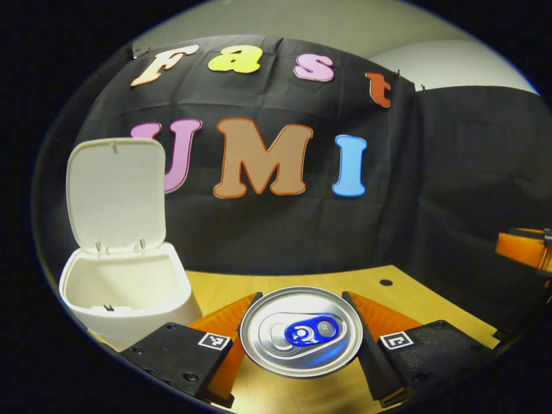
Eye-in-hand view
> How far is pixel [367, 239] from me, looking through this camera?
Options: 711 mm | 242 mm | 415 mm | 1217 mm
711 mm
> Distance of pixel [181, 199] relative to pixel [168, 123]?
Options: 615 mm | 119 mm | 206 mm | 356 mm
356 mm
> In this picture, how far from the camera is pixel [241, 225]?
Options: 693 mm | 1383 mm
693 mm
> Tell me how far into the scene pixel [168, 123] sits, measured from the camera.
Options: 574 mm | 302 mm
574 mm
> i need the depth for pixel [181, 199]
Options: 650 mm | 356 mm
650 mm
